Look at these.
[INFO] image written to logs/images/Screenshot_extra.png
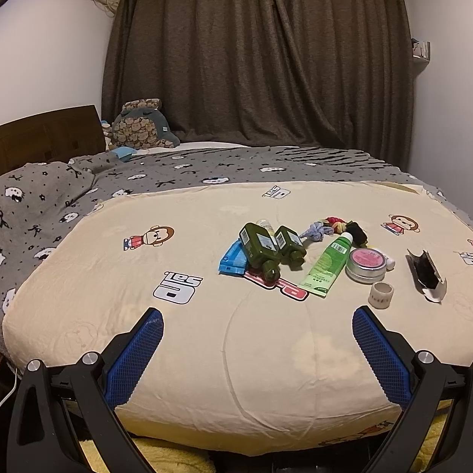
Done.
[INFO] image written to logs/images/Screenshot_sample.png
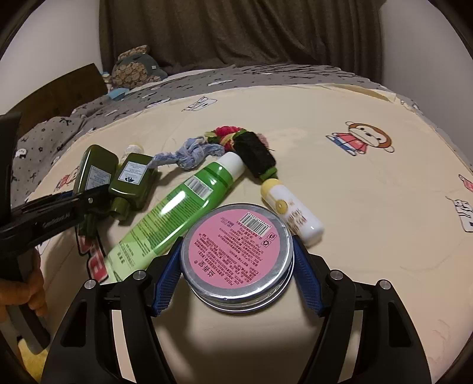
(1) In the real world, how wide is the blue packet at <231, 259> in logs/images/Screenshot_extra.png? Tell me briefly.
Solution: Probably around 3.8 cm.
